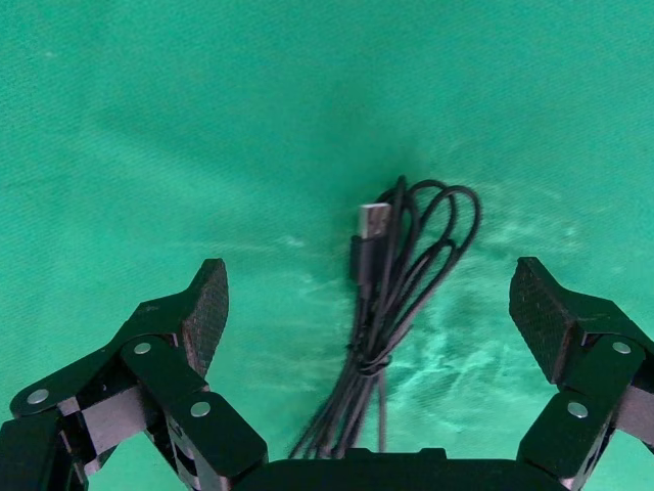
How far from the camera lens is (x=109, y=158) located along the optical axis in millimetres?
163

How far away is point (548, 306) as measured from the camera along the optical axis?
0.397ft

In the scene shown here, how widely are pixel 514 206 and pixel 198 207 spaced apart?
126 mm

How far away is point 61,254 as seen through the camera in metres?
0.170

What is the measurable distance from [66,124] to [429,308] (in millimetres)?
154

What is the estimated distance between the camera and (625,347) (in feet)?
0.317

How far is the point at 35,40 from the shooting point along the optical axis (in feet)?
0.497

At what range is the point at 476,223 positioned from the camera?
0.580 ft

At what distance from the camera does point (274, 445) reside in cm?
20.0

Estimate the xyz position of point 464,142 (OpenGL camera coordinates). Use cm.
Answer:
(5.4, 4.0, -17.2)

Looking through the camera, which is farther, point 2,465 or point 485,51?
point 485,51

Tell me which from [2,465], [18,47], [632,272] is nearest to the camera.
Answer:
[2,465]

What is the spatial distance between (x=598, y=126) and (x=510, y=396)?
0.124m

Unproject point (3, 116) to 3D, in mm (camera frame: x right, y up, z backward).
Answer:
(-111, 45, -157)

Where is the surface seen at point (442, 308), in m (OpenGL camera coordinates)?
(0.049, -0.027, -0.188)

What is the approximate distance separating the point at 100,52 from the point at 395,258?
0.127 m

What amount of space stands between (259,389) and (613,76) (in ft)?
0.631

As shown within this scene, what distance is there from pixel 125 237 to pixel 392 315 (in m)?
0.108

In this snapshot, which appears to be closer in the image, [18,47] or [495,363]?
[18,47]

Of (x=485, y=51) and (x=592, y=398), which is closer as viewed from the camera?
(x=592, y=398)

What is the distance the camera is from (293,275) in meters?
0.182

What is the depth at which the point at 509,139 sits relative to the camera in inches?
6.82

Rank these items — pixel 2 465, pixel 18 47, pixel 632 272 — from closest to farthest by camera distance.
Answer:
pixel 2 465 < pixel 18 47 < pixel 632 272
